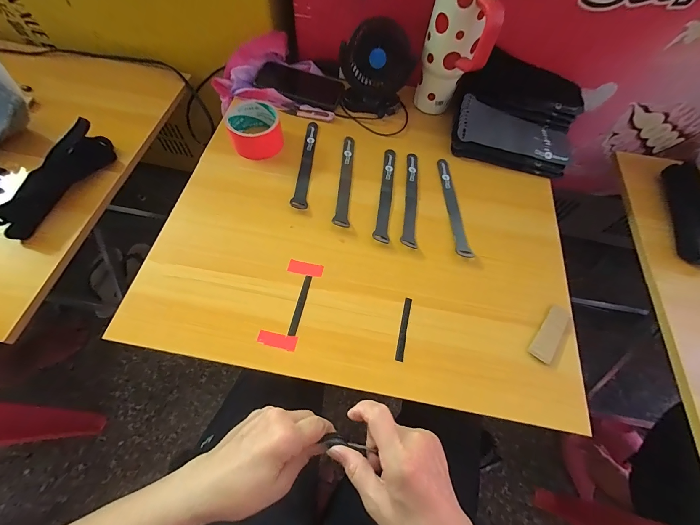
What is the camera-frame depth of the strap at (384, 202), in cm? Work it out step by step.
Edges: (387, 150), (380, 242)
Physical size across the view ≈ 14.9 cm
Size in pixels = sqrt((387 - 380)^2 + (242 - 150)^2) = 92 px
Focal length ≈ 300 px
Depth = focal length * physical size / size in pixels = 300 * 14.9 / 92 = 48.6 cm
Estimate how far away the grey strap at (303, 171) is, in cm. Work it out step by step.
Edges: (310, 122), (298, 209)
Physical size across the view ≈ 14.6 cm
Size in pixels = sqrt((310 - 298)^2 + (209 - 122)^2) = 88 px
Depth = focal length * physical size / size in pixels = 300 * 14.6 / 88 = 49.8 cm
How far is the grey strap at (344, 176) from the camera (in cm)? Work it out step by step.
Edges: (346, 137), (340, 227)
Physical size across the view ≈ 14.7 cm
Size in pixels = sqrt((346 - 340)^2 + (227 - 137)^2) = 90 px
Depth = focal length * physical size / size in pixels = 300 * 14.7 / 90 = 49.0 cm
